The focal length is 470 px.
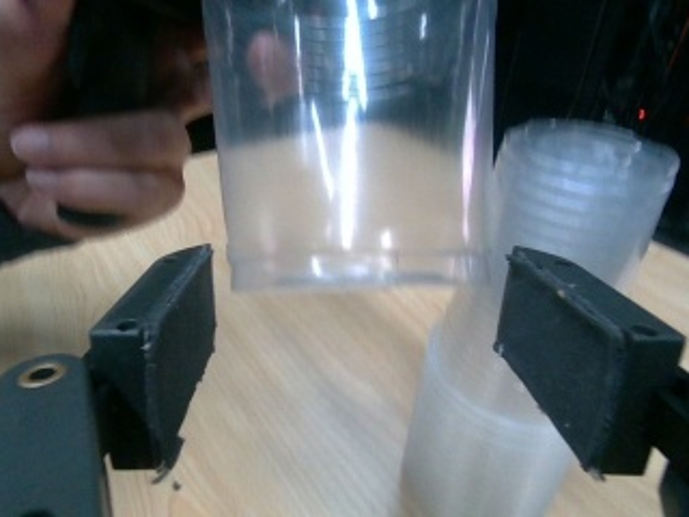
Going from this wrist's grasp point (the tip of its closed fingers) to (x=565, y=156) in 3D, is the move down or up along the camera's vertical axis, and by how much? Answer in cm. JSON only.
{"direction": "up", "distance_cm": 3.7}

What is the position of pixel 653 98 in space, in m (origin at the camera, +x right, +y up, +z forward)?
(1.164, 0.607, 1.844)

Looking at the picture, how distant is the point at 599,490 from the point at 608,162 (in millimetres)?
195

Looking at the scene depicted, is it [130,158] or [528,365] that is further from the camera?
[130,158]

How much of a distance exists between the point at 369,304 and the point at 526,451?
0.655 ft

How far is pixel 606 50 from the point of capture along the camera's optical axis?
1.433 meters

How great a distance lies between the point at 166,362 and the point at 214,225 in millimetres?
407

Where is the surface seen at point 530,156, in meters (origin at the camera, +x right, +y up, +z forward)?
(0.056, 0.031, 0.145)

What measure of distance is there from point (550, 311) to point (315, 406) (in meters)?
0.217

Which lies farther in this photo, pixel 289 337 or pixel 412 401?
pixel 289 337

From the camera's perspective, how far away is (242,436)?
262 mm

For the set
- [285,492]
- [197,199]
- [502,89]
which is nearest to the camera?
[285,492]

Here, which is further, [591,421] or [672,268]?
[672,268]

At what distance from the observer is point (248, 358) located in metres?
0.313

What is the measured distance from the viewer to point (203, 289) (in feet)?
0.292

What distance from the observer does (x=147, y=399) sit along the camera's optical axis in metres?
0.064

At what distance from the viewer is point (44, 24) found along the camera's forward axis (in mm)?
127

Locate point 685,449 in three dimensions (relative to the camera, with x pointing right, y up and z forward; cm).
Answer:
(4.8, -2.7, 6.9)

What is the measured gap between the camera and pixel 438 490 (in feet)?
0.705

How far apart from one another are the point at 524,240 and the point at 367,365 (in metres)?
0.186

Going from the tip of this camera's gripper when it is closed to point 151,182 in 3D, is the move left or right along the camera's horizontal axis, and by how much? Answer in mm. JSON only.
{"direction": "left", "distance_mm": 69}

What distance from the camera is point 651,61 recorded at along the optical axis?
179.2cm

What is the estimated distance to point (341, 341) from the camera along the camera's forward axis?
1.094ft

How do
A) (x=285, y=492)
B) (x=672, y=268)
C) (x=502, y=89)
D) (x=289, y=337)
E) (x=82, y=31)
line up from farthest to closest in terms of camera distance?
(x=502, y=89), (x=672, y=268), (x=289, y=337), (x=285, y=492), (x=82, y=31)

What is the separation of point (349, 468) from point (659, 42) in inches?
82.01

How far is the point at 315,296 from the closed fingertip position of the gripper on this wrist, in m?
0.264

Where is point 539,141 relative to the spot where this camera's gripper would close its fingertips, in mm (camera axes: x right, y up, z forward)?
(61, 44, 40)
